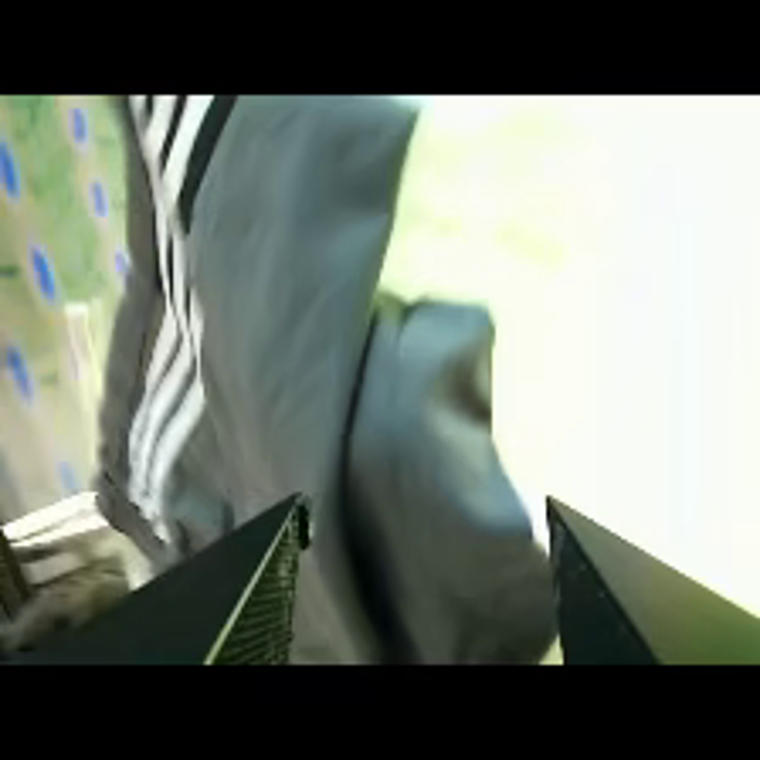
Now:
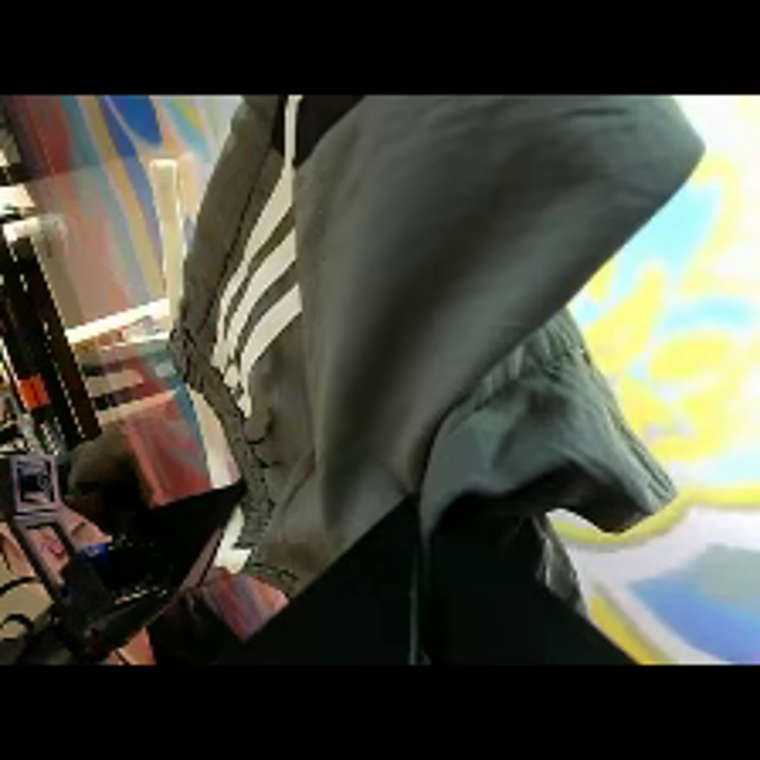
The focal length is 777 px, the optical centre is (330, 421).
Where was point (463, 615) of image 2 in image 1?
on the gripper
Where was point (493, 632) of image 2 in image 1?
on the gripper
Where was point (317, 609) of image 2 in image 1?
on the gripper
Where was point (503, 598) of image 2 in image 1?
on the gripper
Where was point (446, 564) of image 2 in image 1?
on the gripper
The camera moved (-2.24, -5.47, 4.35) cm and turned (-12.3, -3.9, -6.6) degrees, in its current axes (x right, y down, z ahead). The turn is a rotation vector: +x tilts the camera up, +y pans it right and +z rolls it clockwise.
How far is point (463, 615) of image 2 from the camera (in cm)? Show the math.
In image 1: it moves with the camera, so can't triangulate
Depth by eye ≈ 11.6 cm
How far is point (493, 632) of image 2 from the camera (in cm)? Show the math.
In image 1: it moves with the camera, so can't triangulate
Depth by eye ≈ 10.6 cm
